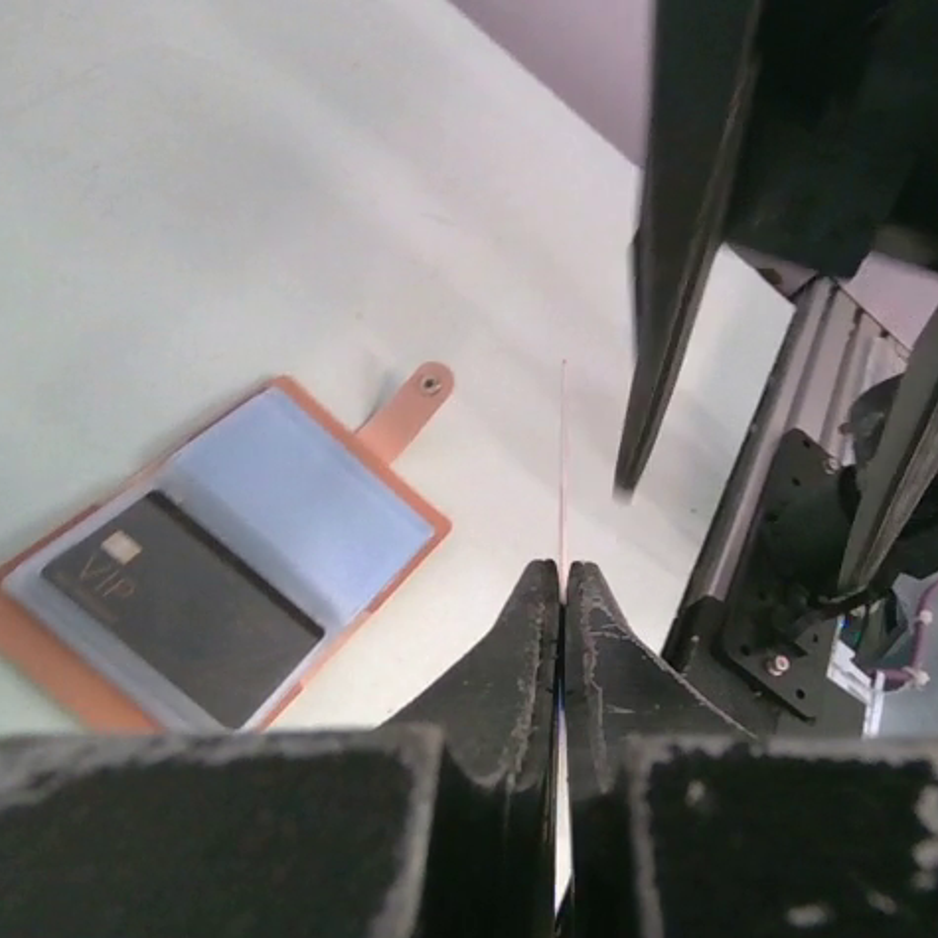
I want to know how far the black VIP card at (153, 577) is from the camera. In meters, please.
0.301 m.
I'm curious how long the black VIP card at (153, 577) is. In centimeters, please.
8.5 cm.
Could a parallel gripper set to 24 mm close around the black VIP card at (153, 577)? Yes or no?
No.
